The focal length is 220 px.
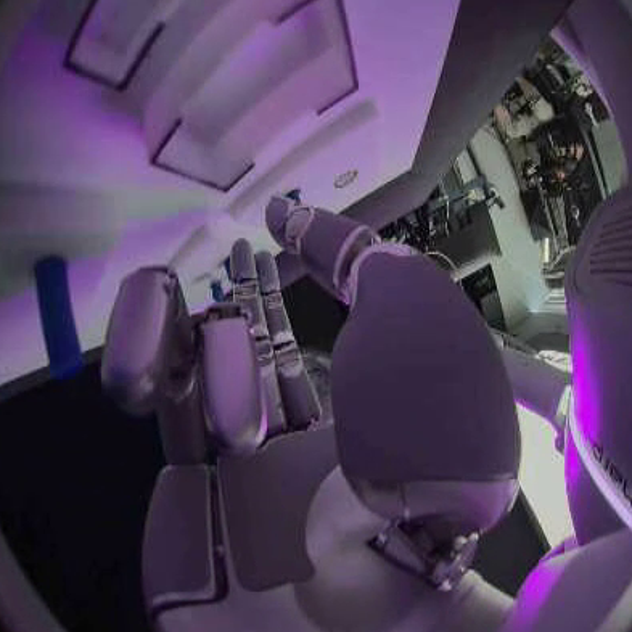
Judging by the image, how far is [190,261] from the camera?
0.166 meters

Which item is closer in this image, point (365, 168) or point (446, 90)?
point (446, 90)

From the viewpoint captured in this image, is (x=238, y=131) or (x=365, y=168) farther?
(x=365, y=168)

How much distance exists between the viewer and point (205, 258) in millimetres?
176

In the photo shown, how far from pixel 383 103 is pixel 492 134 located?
3.347m

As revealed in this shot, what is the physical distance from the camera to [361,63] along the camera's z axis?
0.069m

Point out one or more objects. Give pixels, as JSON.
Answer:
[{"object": "board", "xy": [44, 127]}, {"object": "blue strip", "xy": [53, 311]}]

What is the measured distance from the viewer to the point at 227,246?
0.179 meters

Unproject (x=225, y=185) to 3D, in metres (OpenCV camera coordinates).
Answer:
(-0.039, -0.044, 0.082)

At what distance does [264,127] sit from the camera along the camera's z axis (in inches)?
2.65

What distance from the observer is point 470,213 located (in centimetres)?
117.5

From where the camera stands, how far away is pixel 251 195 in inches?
5.09

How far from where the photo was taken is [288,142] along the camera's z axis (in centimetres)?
10.3

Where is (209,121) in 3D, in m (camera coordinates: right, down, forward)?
(-0.034, -0.049, 0.053)

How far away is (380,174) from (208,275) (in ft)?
0.679

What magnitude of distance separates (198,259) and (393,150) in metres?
0.193

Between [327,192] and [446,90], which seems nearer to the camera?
[446,90]

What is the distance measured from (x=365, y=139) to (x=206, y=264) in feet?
0.539
